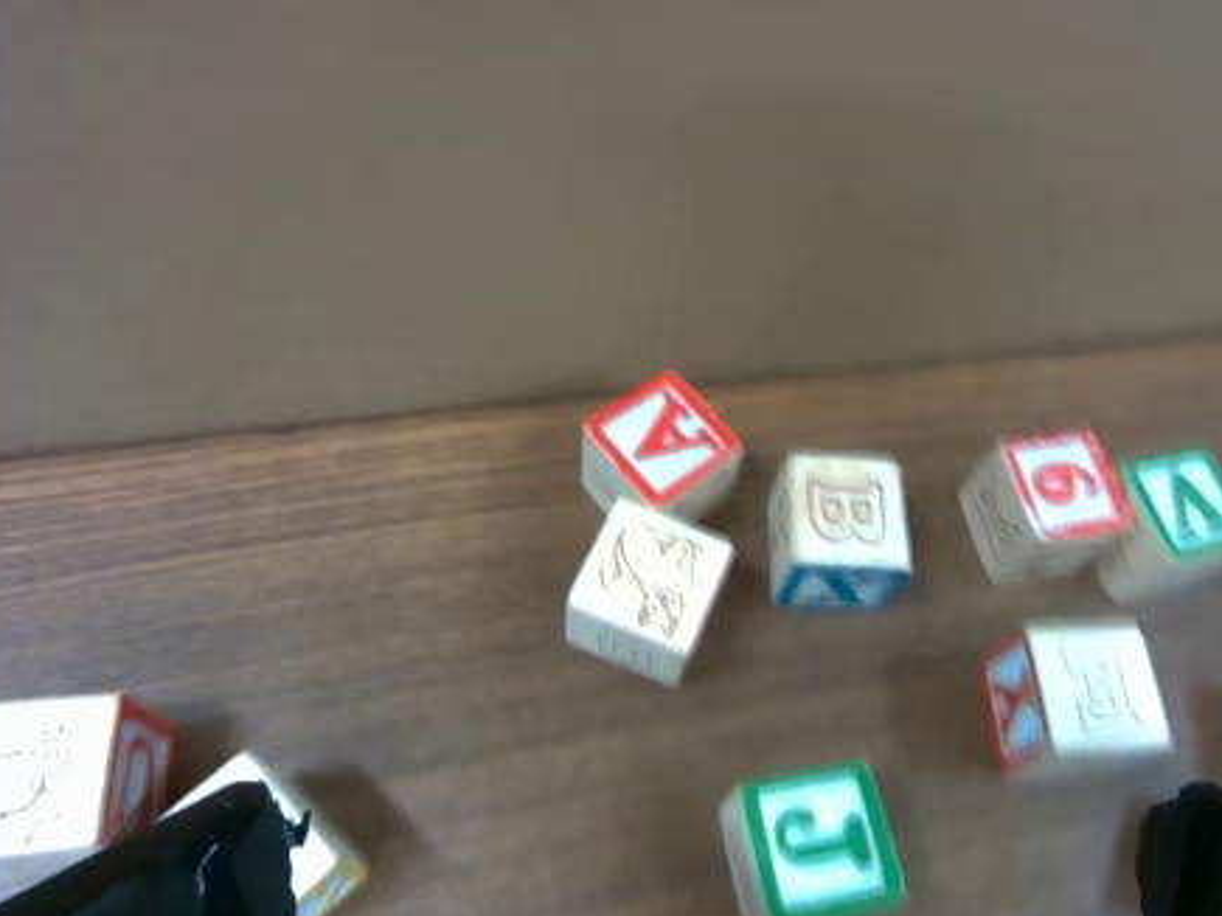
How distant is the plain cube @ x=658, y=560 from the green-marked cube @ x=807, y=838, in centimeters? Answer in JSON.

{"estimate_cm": 6.9}

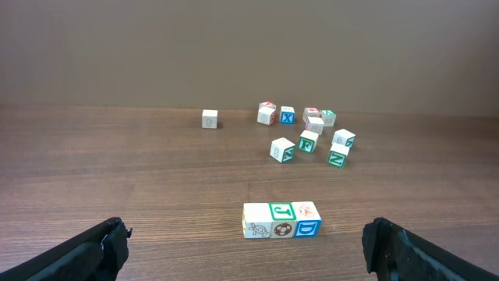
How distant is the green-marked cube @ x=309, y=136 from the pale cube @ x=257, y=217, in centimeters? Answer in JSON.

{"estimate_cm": 23.4}

